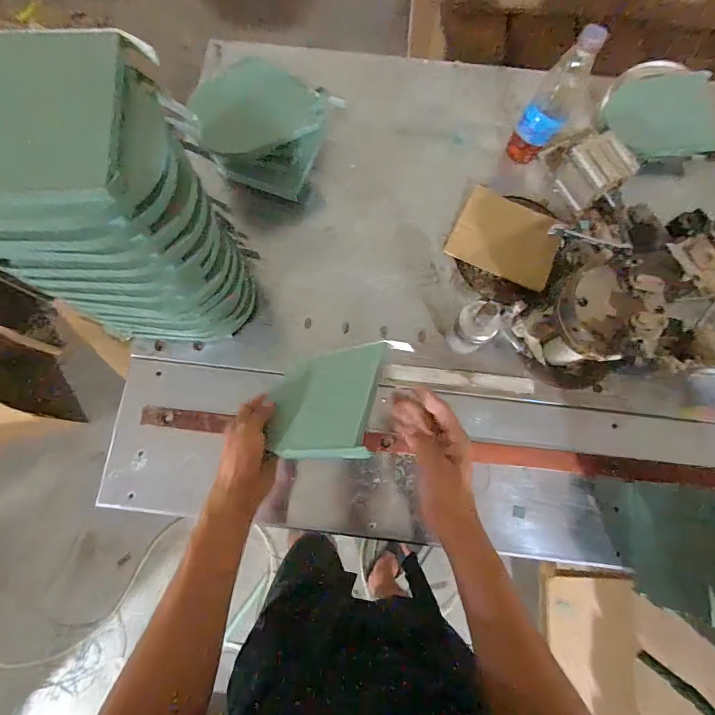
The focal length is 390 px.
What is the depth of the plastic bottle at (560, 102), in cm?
60.2
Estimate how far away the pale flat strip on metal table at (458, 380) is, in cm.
59.3
